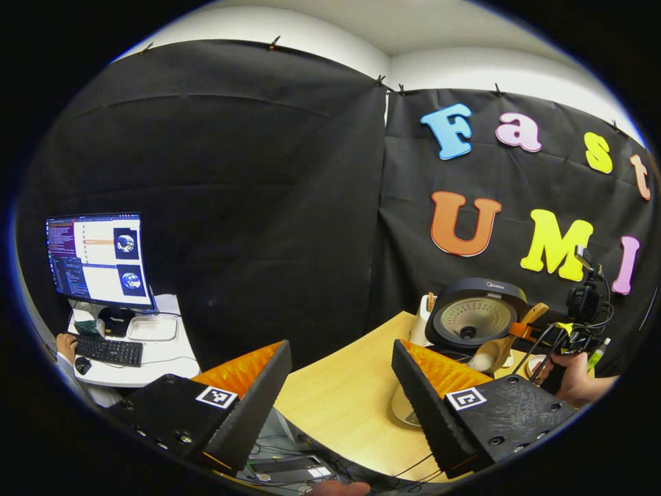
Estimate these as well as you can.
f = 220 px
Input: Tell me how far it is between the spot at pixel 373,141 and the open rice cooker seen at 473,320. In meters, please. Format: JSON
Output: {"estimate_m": 0.915}
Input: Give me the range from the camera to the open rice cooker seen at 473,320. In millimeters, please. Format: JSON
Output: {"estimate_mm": 368}
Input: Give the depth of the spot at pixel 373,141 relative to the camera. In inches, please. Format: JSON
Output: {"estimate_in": 35.3}
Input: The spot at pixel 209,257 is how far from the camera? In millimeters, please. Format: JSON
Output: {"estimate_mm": 656}
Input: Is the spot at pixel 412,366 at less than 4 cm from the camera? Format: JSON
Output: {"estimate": false}
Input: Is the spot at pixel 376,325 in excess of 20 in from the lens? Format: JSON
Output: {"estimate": true}
